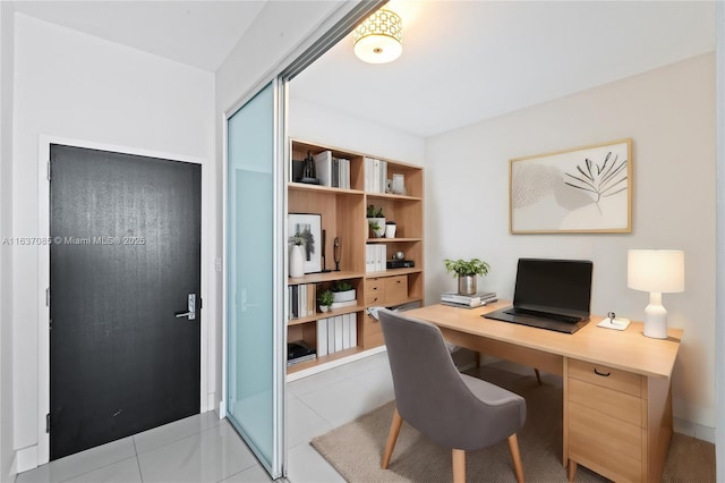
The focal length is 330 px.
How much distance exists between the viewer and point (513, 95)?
9.13 ft

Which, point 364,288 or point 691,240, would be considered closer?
point 691,240

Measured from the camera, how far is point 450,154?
369cm

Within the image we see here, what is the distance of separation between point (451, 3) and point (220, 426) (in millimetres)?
2921

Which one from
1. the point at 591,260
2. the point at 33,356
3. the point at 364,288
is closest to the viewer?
the point at 33,356

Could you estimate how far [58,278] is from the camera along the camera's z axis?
6.39ft

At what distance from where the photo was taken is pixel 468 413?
58.6 inches

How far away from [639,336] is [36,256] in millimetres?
3479

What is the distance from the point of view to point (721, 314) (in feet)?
1.82

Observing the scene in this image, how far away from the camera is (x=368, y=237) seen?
3.44m

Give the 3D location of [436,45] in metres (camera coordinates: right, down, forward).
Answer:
(0.46, -1.22, 2.10)

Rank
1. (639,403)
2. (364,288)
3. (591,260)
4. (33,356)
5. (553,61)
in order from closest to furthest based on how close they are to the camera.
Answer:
(639,403)
(33,356)
(553,61)
(591,260)
(364,288)

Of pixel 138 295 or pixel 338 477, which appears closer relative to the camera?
pixel 338 477

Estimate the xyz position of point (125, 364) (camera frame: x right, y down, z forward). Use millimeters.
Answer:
(-1525, 790, 2150)

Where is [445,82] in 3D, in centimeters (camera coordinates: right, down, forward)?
(64, -123, 258)

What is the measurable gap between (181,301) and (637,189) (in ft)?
11.0

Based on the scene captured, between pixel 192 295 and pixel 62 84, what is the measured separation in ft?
4.83

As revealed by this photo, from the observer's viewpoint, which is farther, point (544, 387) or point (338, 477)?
point (544, 387)

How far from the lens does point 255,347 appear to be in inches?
80.0

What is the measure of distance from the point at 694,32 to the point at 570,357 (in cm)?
199

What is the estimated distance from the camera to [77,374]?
201cm

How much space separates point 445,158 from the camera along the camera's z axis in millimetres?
3734

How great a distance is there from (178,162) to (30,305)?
117 cm
